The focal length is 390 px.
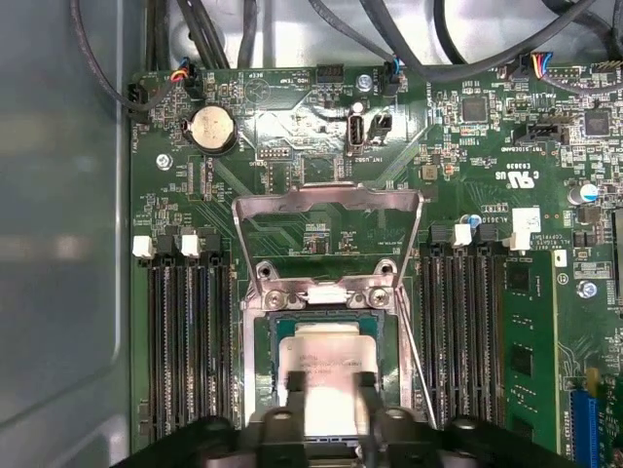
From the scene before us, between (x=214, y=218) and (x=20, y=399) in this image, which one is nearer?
(x=20, y=399)

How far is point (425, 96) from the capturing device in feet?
0.597

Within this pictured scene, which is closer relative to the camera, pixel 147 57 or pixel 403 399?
pixel 403 399

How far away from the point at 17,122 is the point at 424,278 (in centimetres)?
16.1

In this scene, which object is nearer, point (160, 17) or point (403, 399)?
point (403, 399)

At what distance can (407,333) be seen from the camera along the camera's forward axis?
0.572 feet

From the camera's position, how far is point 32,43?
0.120 m

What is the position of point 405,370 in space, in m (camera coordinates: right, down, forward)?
(0.043, 0.060, 0.174)

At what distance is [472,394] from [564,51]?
174 millimetres

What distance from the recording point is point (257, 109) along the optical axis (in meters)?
0.181

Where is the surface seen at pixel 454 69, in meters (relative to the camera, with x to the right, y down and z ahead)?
(0.066, -0.076, 0.174)

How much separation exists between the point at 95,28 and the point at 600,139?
230 millimetres

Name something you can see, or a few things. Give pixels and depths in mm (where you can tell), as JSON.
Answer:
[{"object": "cpu cover", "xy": [331, 198]}, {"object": "glossy green motherboard", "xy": [293, 146], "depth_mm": 180}]

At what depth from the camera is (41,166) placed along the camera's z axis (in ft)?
0.403

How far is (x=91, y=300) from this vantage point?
0.498ft

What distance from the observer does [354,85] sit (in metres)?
0.182

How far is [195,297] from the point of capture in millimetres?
175

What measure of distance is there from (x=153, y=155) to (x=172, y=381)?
104mm
